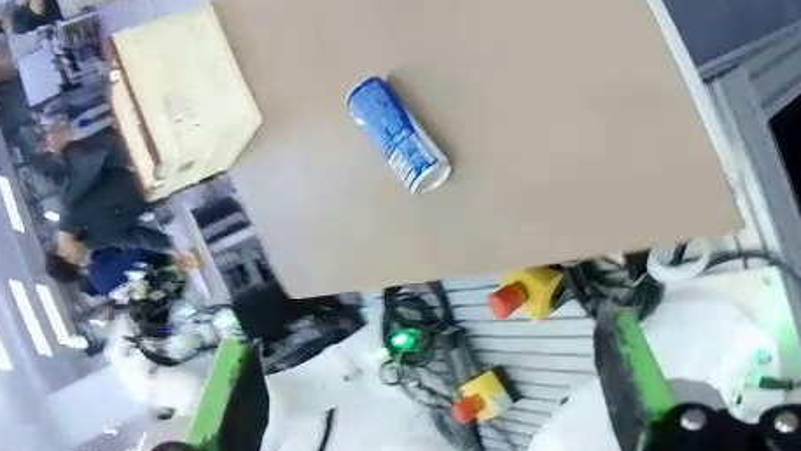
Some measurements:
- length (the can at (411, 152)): 142mm.
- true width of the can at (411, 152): 49mm.
